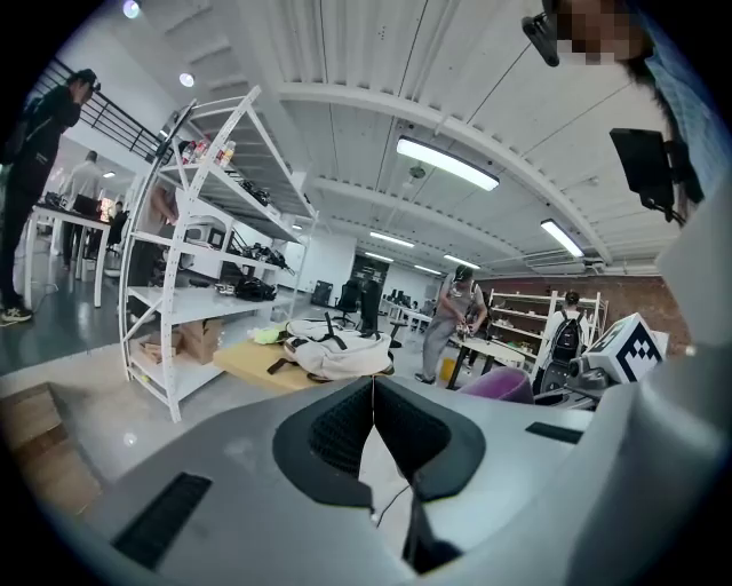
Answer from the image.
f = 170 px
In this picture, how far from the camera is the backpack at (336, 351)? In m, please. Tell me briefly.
0.52 m.
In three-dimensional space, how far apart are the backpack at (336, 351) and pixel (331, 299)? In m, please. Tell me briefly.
Around 5.28 m.
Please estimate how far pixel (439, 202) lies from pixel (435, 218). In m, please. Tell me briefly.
About 0.37 m.
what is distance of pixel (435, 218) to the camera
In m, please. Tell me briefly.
Maybe 3.15 m.
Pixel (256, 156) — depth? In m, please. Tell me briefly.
The camera is 1.04 m from pixel (256, 156).
